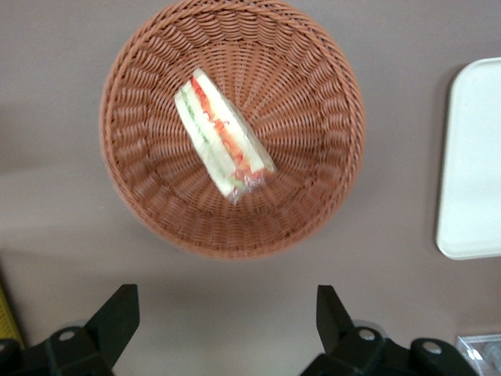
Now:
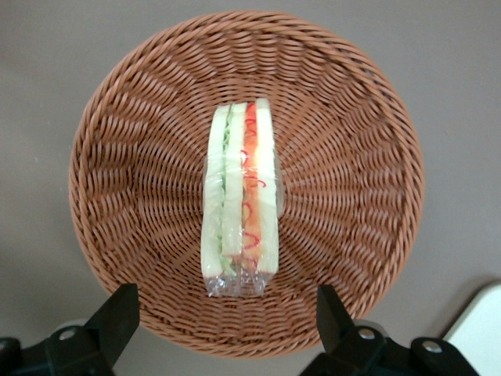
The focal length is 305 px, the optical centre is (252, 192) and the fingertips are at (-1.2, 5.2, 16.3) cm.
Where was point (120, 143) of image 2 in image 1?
[137, 162]
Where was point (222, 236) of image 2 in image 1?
[221, 167]
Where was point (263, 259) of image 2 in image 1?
[252, 164]
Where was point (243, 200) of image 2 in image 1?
[221, 140]
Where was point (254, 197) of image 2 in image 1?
[226, 133]
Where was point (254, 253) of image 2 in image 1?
[244, 164]
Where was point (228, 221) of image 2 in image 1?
[218, 156]
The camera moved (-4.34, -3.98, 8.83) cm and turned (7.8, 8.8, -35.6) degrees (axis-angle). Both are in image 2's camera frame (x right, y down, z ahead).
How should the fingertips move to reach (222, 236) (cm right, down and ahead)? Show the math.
Same point in image 1: (221, 167)
Lens distortion: small
With the camera's turn undone = (221, 167) rotated by (-7.8, -8.8, 35.6) degrees = (184, 178)
Shift in y = 178 - 236 = -58 px
Pixels from centre = 178 - 192 = -14 px
Depth = (focal length × move down - pixels from centre × move ahead) / shift = (305 × (-3.98) - (-14) × 8.83) / (-58) = (-1213.9 - (-123.62)) / (-58) = -1090.28 / (-58) = 18.8 cm
Right of the camera = (x - centre x) × depth / focal length = (222 - 252) × 18.8 / 305 = -1.8 cm
Down from the camera = (y - centre y) × depth / focal length = (236 - 192) × 18.8 / 305 = 2.7 cm
Offset = (right, down, depth) - fingertips = (-1.8, 2.7, 18.8) - (-1.2, 5.2, 16.3) = (-0.6, -2.5, 2.5) cm
If I closed now, would that point be between the fingertips? no
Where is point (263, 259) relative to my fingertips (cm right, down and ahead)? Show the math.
Same point in image 1: (252, 164)
Lens distortion: small
With the camera's turn undone = (252, 164) rotated by (-7.8, -8.8, 35.6) degrees = (212, 194)
Shift in y = 194 - 259 = -65 px
Pixels from centre = 194 - 192 = 2 px
Depth = (focal length × move down - pixels from centre × move ahead) / shift = (305 × (-3.98) - 2 × 8.83) / (-65) = (-1213.9 - 17.66) / (-65) = -1231.56 / (-65) = 18.9 cm
Right of the camera = (x - centre x) × depth / focal length = (263 - 252) × 18.9 / 305 = 0.7 cm
Down from the camera = (y - centre y) × depth / focal length = (259 - 192) × 18.9 / 305 = 4.2 cm
Offset = (right, down, depth) - fingertips = (0.7, 4.2, 18.9) - (-1.2, 5.2, 16.3) = (1.9, -1.0, 2.6) cm
If I closed now, would that point be between the fingertips? no
